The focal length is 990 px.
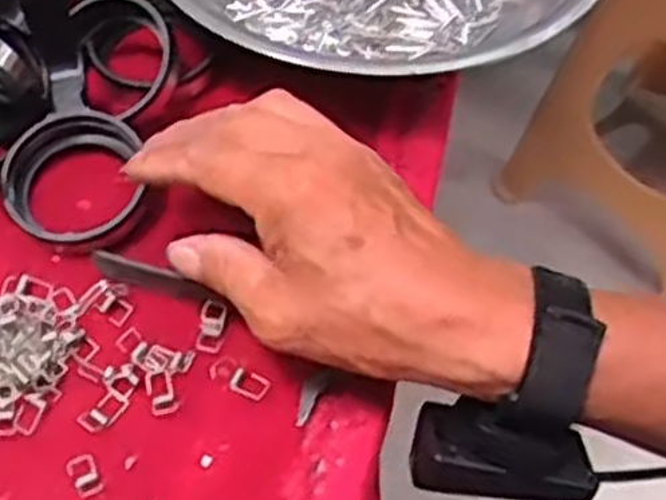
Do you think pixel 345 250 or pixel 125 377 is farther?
pixel 125 377

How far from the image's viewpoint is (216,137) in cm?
39.6

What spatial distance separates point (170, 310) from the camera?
444 mm

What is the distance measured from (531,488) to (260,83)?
0.740 feet

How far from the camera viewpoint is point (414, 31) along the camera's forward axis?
52.0 centimetres

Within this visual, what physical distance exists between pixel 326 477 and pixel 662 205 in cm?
76.4

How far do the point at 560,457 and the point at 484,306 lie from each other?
6.9 centimetres

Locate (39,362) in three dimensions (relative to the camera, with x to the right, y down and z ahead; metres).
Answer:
(-0.125, 0.048, 0.413)

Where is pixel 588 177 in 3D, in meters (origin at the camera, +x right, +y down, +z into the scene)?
(0.262, -0.076, 1.066)

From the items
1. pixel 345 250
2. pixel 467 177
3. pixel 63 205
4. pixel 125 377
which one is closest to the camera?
pixel 345 250

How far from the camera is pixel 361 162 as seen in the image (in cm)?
38.7

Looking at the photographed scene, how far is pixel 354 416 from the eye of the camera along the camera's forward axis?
0.423 metres

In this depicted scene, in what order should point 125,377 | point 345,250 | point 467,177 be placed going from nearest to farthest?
1. point 345,250
2. point 125,377
3. point 467,177

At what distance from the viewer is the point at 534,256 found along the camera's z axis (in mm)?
1181

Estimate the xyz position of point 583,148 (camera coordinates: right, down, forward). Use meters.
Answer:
(0.252, -0.104, 1.044)

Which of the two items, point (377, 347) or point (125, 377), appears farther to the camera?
point (125, 377)

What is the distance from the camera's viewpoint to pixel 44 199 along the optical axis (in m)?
0.467

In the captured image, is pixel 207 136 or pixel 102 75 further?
pixel 102 75

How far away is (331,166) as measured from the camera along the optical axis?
0.377 meters

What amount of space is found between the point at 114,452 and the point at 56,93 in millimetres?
180

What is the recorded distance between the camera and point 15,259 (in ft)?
1.473

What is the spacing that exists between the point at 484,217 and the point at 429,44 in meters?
0.664
